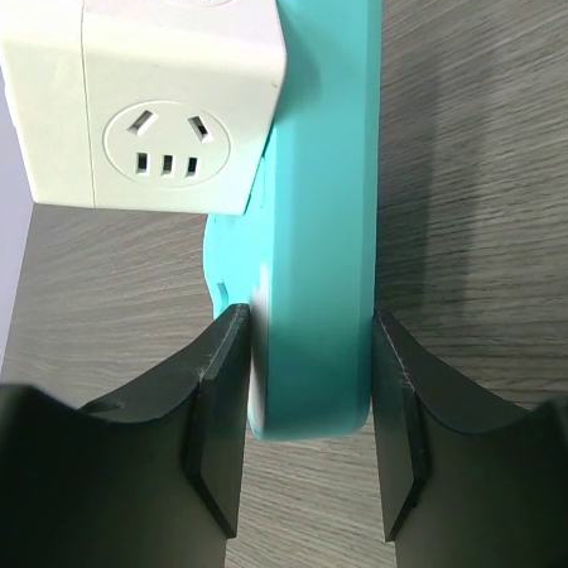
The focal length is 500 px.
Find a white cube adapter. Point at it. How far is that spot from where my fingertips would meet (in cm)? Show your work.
Where the fingertips would meet: pixel (313, 324), depth ≈ 14.9 cm
White cube adapter: pixel (145, 68), depth ≈ 10.6 cm
Ahead = object depth - fingertip depth = 10.6 - 14.9 = -4.3 cm
Right of the fingertips ≈ -3.5 cm
Down from the fingertips ≈ -6.0 cm
Distance = sqrt(ahead^2 + right^2 + down^2) = sqrt((-4.3)^2 + (-3.5)^2 + (-6.0)^2) = 8.2 cm
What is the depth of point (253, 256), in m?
0.141
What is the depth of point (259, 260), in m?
0.135
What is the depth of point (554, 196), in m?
0.152
